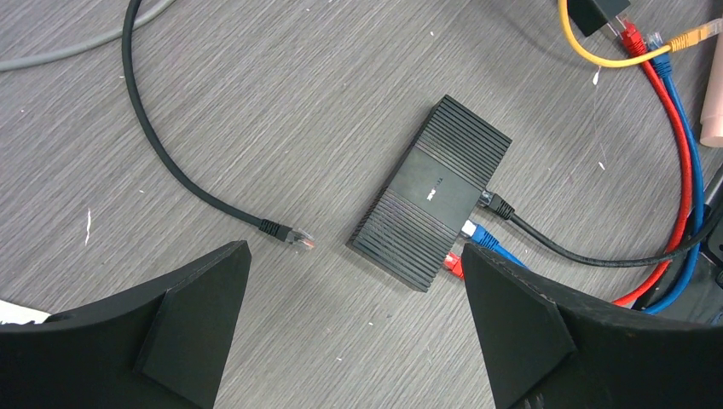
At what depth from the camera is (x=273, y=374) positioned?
0.869 feet

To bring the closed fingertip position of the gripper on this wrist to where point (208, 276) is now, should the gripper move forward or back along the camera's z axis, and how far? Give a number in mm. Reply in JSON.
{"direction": "back", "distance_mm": 40}

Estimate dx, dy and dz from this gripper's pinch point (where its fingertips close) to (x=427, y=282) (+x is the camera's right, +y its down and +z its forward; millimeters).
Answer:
(51, 37, 114)

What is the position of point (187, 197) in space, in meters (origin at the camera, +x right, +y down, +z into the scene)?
(-0.128, -0.006, 0.270)

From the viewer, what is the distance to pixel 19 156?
0.26m

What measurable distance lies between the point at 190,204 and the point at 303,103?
0.12 meters

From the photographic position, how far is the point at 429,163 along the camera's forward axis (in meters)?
0.28

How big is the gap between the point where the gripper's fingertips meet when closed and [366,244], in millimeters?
111

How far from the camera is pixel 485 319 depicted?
123mm

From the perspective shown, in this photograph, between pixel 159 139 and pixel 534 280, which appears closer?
pixel 534 280

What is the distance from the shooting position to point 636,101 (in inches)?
13.76

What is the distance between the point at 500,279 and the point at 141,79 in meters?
0.29

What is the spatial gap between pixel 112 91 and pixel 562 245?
0.38 m

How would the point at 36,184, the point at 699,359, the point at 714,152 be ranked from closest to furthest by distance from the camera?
the point at 699,359
the point at 36,184
the point at 714,152

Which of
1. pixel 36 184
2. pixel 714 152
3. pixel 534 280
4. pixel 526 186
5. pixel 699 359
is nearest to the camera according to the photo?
pixel 699 359

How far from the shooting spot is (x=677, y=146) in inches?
13.81

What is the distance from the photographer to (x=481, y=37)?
329 millimetres

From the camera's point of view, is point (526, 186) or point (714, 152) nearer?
point (526, 186)

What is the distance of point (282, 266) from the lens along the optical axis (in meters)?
0.28

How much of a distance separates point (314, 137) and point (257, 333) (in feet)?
0.50

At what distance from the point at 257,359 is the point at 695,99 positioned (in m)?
0.47

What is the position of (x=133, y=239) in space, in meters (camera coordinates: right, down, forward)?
(-0.162, 0.025, 0.260)

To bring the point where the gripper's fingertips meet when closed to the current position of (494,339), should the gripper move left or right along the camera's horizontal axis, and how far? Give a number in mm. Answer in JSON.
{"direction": "right", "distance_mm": 45}

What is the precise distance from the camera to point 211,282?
111mm

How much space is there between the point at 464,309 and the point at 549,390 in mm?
220

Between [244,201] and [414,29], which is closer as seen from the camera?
[244,201]

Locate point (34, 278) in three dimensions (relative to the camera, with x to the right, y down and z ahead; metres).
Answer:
(-0.221, 0.050, 0.247)
